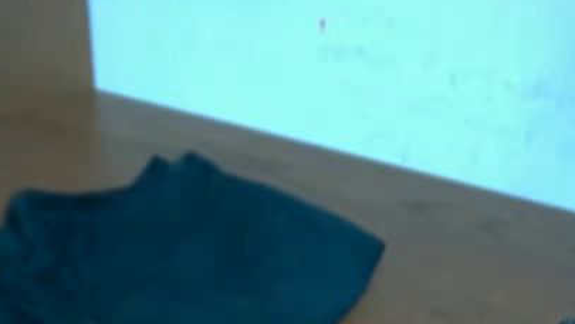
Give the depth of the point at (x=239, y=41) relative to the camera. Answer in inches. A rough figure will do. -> About 25 inches.
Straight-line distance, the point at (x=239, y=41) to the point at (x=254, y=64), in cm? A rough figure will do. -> About 4 centimetres.
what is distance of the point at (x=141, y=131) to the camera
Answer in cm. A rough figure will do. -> About 64 centimetres.
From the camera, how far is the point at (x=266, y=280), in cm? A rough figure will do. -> About 34 centimetres.
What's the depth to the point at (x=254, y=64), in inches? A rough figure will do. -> About 25 inches.
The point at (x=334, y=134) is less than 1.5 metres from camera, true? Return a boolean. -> True
